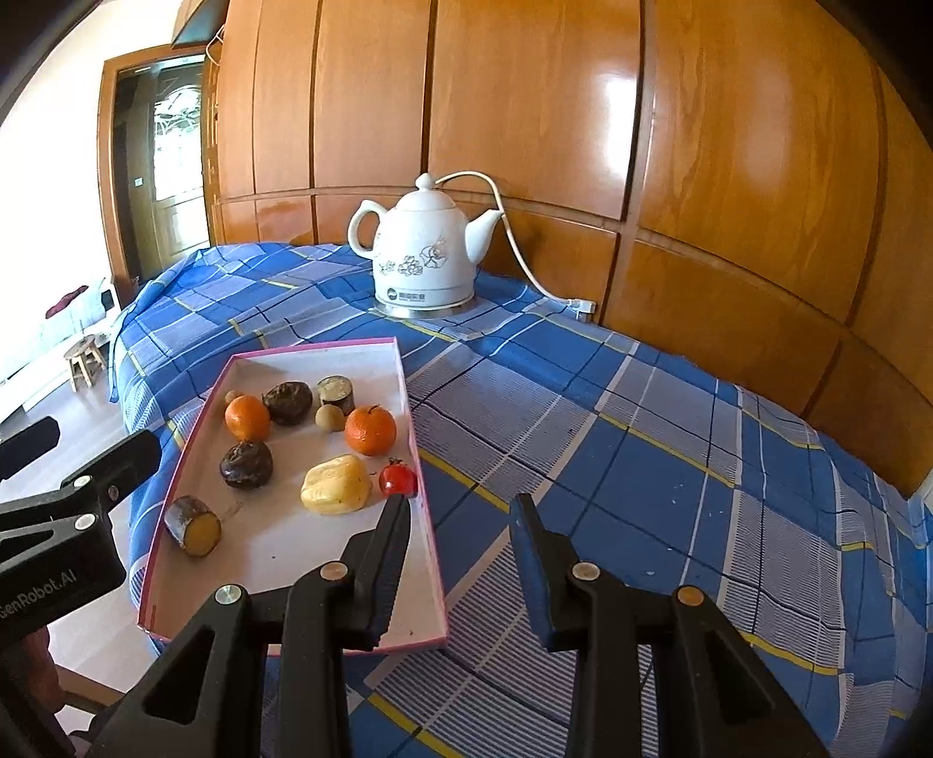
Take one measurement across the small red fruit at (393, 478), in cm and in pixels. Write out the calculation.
Actual size ~ 2.7 cm
Edges: (378, 478), (417, 478)
Size in pixels = 417 - 378 = 39 px
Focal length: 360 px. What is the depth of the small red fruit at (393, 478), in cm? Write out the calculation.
Distance from the camera = focal length * actual size / size in pixels = 360 * 2.7 / 39 = 24.9 cm
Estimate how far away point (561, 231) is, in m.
0.50
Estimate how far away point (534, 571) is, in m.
0.08
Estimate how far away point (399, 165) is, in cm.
59.5
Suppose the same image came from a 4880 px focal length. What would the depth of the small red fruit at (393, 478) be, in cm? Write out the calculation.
Distance from the camera = focal length * actual size / size in pixels = 4880 * 2.7 / 39 = 337.8 cm
